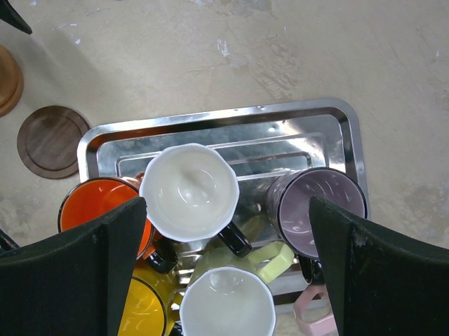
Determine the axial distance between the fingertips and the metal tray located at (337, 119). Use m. Roughly 0.193 meters
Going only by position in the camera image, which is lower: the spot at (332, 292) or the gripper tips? The spot at (332, 292)
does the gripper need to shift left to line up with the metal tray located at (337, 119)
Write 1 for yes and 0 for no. 0
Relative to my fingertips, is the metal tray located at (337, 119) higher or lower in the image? Higher
